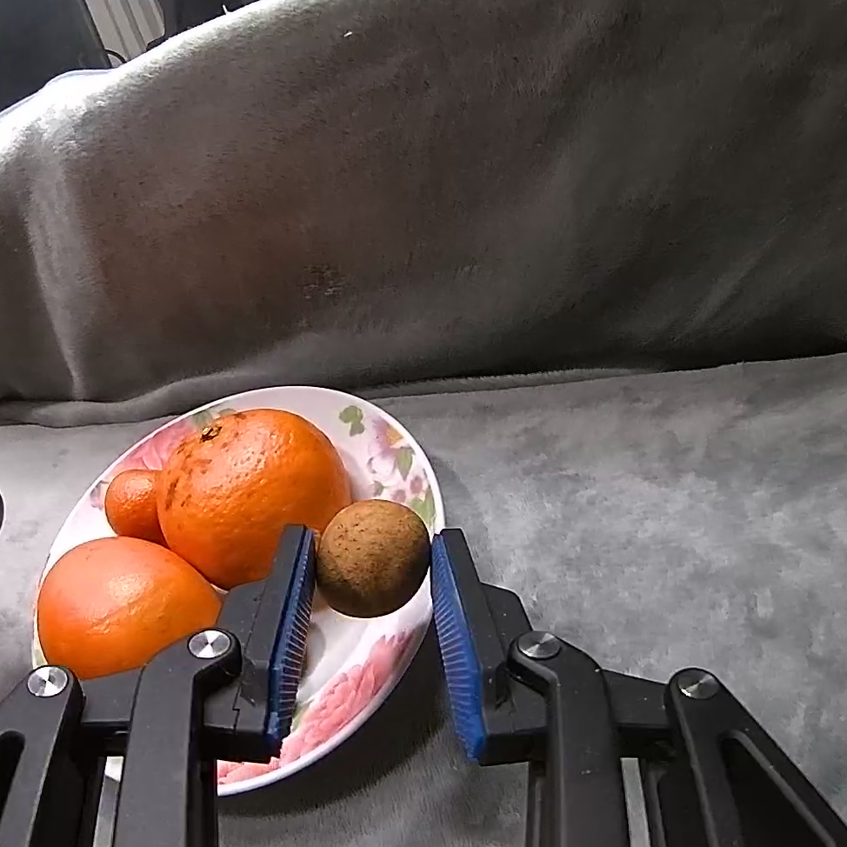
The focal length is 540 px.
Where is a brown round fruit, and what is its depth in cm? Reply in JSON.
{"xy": [374, 550], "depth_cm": 12.4}
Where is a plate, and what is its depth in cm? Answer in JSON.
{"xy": [355, 661], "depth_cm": 15.4}
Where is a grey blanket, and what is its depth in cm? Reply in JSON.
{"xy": [645, 150], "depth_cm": 16.7}
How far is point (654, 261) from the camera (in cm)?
19.7
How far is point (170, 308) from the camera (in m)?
0.27
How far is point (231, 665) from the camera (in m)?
0.07
